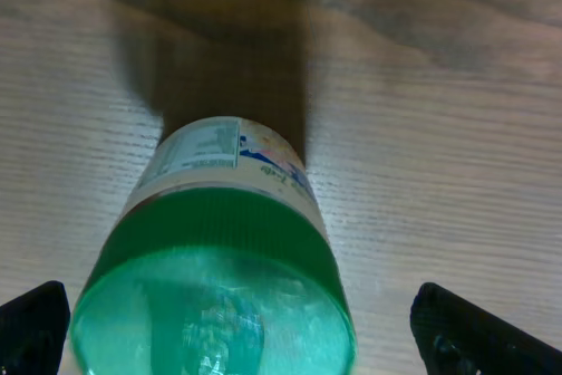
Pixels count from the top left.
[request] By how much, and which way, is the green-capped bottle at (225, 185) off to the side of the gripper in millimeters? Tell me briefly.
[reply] Looks like 2mm left.
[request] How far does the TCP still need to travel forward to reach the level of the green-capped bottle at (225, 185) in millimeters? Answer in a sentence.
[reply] It's 6mm.
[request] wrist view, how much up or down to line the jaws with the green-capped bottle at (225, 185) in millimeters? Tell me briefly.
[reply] 32mm up.
